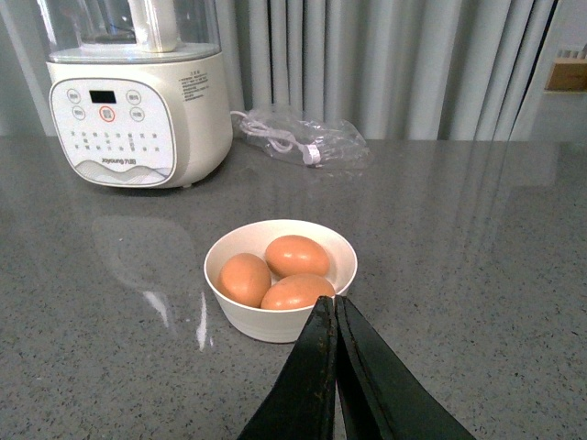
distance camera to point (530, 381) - 24.2 centimetres.
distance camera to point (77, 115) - 42.7 centimetres.
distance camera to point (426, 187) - 51.6 centimetres.
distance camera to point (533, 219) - 43.1 centimetres.
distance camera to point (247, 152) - 65.0 centimetres.
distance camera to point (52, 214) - 45.3 centimetres.
